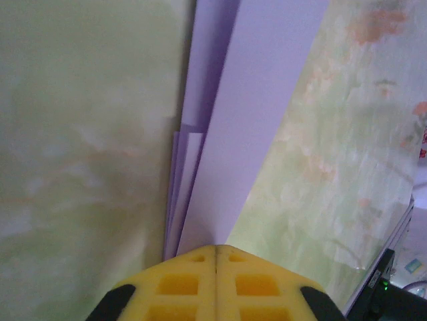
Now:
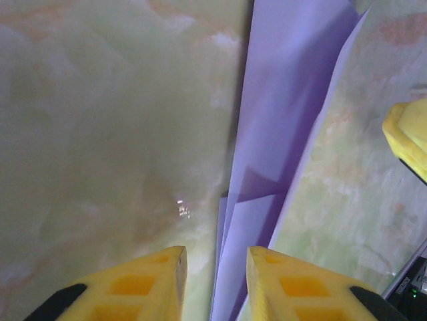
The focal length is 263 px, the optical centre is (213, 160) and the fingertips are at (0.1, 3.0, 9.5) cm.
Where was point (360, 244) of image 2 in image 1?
[337, 234]
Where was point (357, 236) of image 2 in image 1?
[336, 224]
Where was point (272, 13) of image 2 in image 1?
out of view
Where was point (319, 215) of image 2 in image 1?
[298, 192]
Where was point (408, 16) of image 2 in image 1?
out of view
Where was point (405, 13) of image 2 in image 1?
out of view
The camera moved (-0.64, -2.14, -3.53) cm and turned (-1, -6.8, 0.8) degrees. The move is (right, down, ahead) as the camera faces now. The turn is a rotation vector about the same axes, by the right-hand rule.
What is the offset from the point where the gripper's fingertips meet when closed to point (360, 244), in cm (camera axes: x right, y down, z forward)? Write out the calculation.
Same point in image 1: (337, 234)
Lens distortion: small
Corrected for the turn = (337, 234) rotated by (1, 6.8, -0.8) degrees = (378, 232)
Shift in x = 378 - 360 = 18 px
Pixels from centre = 378 - 213 = 165 px
Depth = (focal length * move right - pixels from centre * move ahead) / shift = (263 * (-0.64) - 165 * (-3.53)) / 18 = (-168.32 - (-582.45)) / 18 = 414.13 / 18 = 23.0 cm
Right of the camera ≈ 13.0 cm
Down from the camera ≈ 7.4 cm
From the fingertips = (right, down, depth) - fingertips = (13.0, 7.4, 23.0) - (0.1, 3.0, 9.5) = (12.9, 4.4, 13.5) cm
Between the fingers? no
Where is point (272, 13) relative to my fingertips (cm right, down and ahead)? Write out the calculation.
Same point in image 1: out of view, so can't triangulate
Depth by eye ≈ 10.8 cm
Right of the camera = (x - centre x) * depth / focal length = (272 - 213) * 10.8 / 263 = 2.4 cm
Down from the camera = (y - centre y) * depth / focal length = (13 - 160) * 10.8 / 263 = -6.0 cm
From the fingertips = (right, down, depth) - fingertips = (2.4, -6.0, 10.8) - (0.1, 3.0, 9.5) = (2.3, -9.0, 1.3) cm
Between the fingers? no
